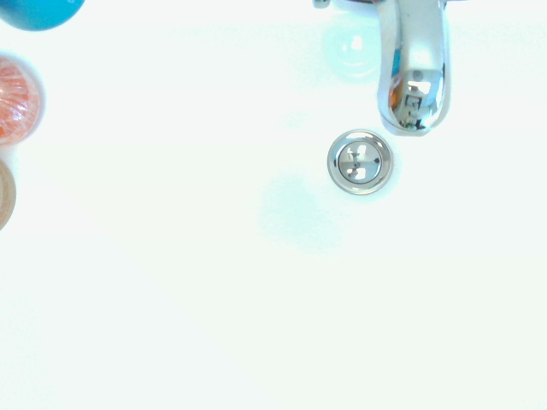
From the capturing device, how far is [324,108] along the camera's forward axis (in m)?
0.534

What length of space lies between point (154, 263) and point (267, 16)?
28.1cm

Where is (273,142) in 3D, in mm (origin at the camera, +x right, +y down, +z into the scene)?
(-1, -60, 534)

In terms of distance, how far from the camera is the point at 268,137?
535 mm

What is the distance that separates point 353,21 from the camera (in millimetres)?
536

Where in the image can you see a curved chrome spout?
(414, 69)

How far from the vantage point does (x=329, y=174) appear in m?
0.529

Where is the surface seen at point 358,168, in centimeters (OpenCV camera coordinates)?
(8.4, -3.2, 51.9)

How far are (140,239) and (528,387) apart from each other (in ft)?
1.346

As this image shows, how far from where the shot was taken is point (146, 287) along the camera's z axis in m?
0.532

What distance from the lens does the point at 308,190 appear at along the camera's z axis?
530mm

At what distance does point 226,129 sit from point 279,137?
0.055 metres

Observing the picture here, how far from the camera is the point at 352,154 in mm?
520

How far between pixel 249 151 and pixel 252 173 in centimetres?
2.3

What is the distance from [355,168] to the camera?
519mm
